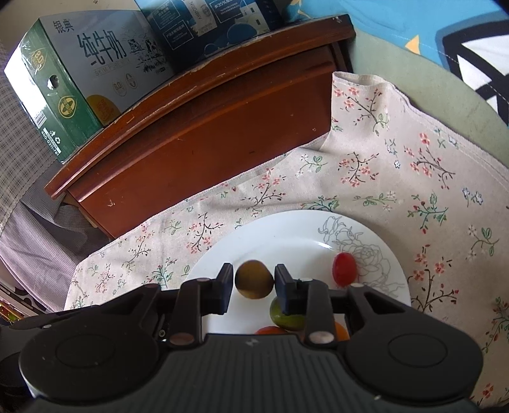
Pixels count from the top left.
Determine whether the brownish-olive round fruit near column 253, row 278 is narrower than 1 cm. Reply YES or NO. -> NO
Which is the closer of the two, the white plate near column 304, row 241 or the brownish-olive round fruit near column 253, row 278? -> brownish-olive round fruit
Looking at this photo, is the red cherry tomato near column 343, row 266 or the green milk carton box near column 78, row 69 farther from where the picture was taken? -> green milk carton box
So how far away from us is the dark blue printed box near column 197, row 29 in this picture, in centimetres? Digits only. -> 35.7
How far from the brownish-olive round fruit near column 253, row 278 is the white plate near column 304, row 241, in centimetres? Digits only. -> 9.6
